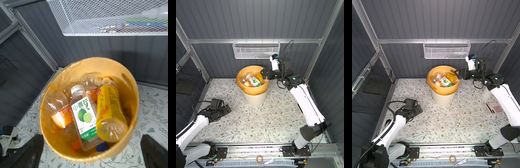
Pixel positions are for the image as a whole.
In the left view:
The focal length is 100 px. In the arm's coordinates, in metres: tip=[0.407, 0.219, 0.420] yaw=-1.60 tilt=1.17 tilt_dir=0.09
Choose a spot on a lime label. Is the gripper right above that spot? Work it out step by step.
Lime label: at (84, 117)
Going straight down, the gripper lands at: (109, 154)
Gap right in the image ≈ -0.067 m
Gap up in the image ≈ 0.089 m
Image right, in the arm's axes = (cos(yaw), sin(yaw)) = (cos(-1.60), sin(-1.60)) = (-0.029, -1.000)
Image up, in the arm's axes = (-sin(yaw), cos(yaw)) = (1.000, -0.029)
Move = gap right × image right + gap up × image up = -0.067 × (-0.029, -1.000) + 0.089 × (1.000, -0.029) = (0.091, 0.064) m
Target = tip + move = (0.407, 0.219) + (0.091, 0.064) = (0.498, 0.283) m
Length of the move = √(0.091² + 0.064²) = 0.111 m
Lined up (within 0.02 m)? 0.111 ≥ 0.02, so no
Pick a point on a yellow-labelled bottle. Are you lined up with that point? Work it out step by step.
Yellow-labelled bottle: at (109, 109)
Going straight down, the gripper lands at: (109, 154)
Gap right in the image ≈ 0.011 m
Gap up in the image ≈ 0.069 m
Image right, in the arm's axes = (cos(yaw), sin(yaw)) = (cos(-1.60), sin(-1.60)) = (-0.029, -1.000)
Image up, in the arm's axes = (-sin(yaw), cos(yaw)) = (1.000, -0.029)
Move = gap right × image right + gap up × image up = 0.011 × (-0.029, -1.000) + 0.069 × (1.000, -0.029) = (0.069, -0.013) m
Target = tip + move = (0.407, 0.219) + (0.069, -0.013) = (0.476, 0.206) m
Length of the move = √(0.069² + (-0.013)²) = 0.070 m
Lined up (within 0.02 m)? 0.070 ≥ 0.02, so no
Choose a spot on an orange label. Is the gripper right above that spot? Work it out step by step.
Orange label: at (59, 113)
Going straight down, the gripper lands at: (109, 154)
Gap right in the image ≈ -0.124 m
Gap up in the image ≈ 0.092 m
Image right, in the arm's axes = (cos(yaw), sin(yaw)) = (cos(-1.60), sin(-1.60)) = (-0.029, -1.000)
Image up, in the arm's axes = (-sin(yaw), cos(yaw)) = (1.000, -0.029)
Move = gap right × image right + gap up × image up = -0.124 × (-0.029, -1.000) + 0.092 × (1.000, -0.029) = (0.096, 0.121) m
Target = tip + move = (0.407, 0.219) + (0.096, 0.121) = (0.503, 0.340) m
Length of the move = √(0.096² + 0.121²) = 0.154 m
Lined up (within 0.02 m)? 0.154 ≥ 0.02, so no
